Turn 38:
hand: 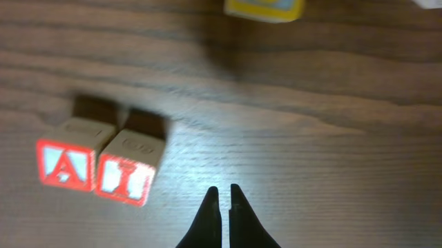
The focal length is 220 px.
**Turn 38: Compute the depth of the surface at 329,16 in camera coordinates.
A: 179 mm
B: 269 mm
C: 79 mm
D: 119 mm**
D: 119 mm

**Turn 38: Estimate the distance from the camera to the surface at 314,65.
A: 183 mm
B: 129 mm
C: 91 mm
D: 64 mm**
B: 129 mm

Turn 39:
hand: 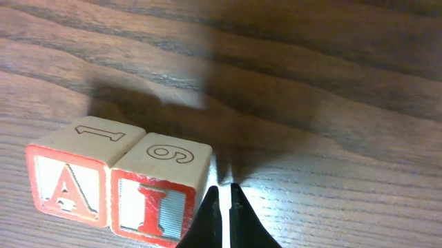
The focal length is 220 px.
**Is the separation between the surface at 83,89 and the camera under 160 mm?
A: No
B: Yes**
B: Yes

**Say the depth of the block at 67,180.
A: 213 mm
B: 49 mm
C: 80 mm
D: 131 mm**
C: 80 mm

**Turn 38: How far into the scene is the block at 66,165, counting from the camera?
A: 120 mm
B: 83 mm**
A: 120 mm

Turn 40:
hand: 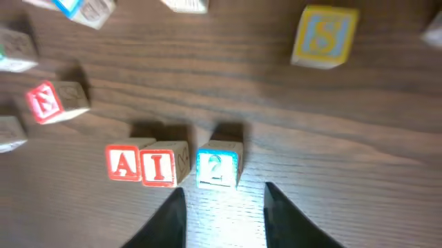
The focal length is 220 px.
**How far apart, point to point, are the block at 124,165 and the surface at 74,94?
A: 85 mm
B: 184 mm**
A: 85 mm

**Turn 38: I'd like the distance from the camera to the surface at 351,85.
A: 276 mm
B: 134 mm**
B: 134 mm

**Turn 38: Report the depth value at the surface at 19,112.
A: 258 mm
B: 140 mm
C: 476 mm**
B: 140 mm

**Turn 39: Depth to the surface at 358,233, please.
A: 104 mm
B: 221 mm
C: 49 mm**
A: 104 mm

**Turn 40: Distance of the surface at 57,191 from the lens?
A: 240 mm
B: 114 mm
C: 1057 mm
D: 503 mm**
A: 240 mm

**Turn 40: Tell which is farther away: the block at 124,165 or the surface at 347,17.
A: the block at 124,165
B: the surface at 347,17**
A: the block at 124,165

